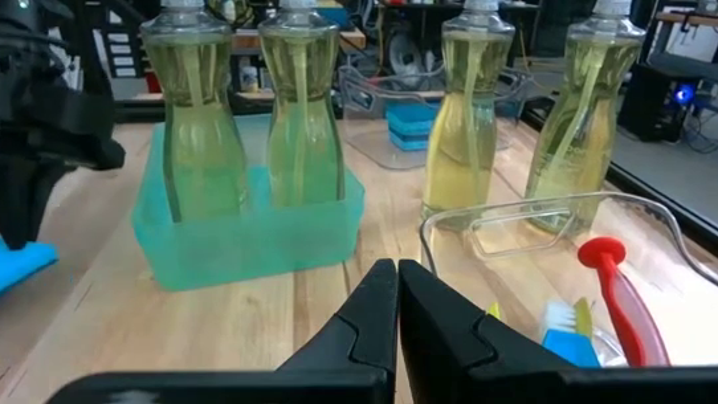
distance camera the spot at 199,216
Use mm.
I'd say 357 mm.
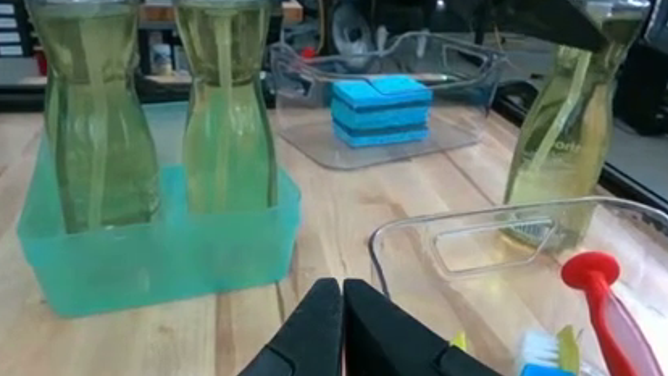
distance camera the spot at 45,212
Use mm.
I'd say 340 mm.
